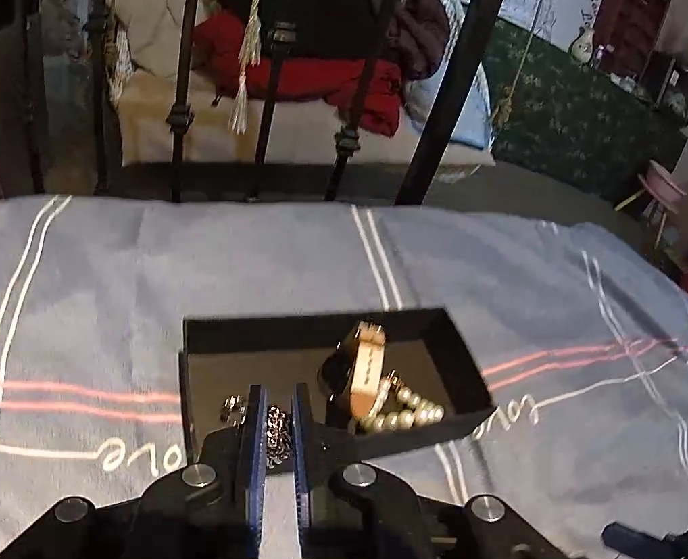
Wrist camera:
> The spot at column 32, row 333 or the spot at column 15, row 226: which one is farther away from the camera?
the spot at column 15, row 226
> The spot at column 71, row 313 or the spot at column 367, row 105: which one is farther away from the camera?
the spot at column 367, row 105
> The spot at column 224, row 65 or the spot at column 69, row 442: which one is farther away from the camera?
the spot at column 224, row 65
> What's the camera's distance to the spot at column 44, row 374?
21.1 cm
